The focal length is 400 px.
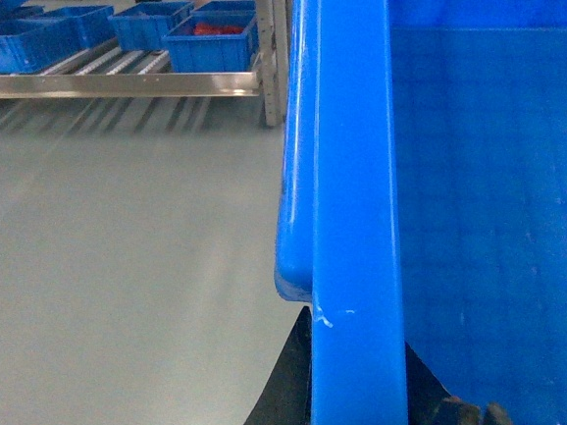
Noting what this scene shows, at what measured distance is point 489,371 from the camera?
7.87 inches

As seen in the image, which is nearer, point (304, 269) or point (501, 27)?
point (304, 269)

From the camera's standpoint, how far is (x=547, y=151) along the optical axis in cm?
24.4

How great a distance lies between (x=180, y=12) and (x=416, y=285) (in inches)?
86.24

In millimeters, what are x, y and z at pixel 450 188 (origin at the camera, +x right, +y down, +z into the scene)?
(103, -14, 242)

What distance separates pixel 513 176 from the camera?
0.24m

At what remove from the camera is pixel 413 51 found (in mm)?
271

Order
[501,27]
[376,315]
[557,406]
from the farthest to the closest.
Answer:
[501,27] > [557,406] > [376,315]

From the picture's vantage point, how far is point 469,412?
5.3 centimetres

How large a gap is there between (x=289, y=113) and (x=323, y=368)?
51 millimetres

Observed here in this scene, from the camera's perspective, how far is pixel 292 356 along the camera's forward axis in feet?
0.23

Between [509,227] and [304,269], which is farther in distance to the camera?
[509,227]

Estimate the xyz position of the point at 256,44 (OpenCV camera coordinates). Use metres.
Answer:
(-0.115, -0.730, 1.766)

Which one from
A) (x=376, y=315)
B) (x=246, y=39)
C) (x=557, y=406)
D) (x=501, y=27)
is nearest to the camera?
(x=376, y=315)

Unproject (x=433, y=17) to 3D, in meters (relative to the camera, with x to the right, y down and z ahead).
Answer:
(0.102, -0.133, 0.271)

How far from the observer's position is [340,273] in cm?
6.6

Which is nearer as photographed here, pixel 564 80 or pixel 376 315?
pixel 376 315

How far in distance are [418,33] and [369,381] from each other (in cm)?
27.3

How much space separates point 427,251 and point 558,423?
0.11 meters

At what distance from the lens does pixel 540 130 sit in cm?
24.9

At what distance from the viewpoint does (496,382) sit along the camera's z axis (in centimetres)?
19.8

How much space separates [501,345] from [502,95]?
159 mm

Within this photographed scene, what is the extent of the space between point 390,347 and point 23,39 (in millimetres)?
2142
